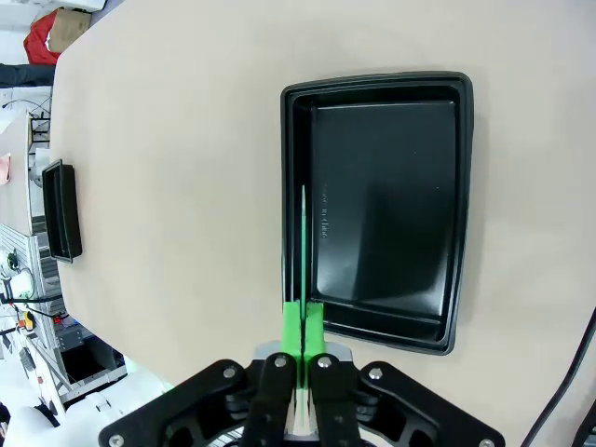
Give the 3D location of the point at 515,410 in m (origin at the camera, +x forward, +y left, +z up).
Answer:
(0.209, -0.182, -0.150)

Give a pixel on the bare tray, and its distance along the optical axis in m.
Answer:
(382,186), 0.244 m

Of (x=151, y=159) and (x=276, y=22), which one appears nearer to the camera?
(x=276, y=22)

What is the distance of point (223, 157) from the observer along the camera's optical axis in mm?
320

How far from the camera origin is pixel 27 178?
112.4cm

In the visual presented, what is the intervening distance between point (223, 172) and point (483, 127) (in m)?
0.24

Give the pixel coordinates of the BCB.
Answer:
(303, 246)

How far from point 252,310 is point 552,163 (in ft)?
0.98

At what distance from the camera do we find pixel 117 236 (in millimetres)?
445

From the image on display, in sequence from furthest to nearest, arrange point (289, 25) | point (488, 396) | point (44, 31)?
point (44, 31) → point (289, 25) → point (488, 396)

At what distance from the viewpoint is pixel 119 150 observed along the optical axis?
41.4 cm

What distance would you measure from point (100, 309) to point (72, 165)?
0.891 ft

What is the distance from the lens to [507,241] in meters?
0.20

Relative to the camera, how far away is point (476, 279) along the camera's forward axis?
220 mm

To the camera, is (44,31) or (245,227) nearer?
(245,227)

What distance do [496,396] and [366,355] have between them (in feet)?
0.40

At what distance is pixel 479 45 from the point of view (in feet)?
0.62

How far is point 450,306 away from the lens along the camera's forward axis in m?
0.21

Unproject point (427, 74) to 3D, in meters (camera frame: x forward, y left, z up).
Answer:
(0.187, -0.083, 0.102)
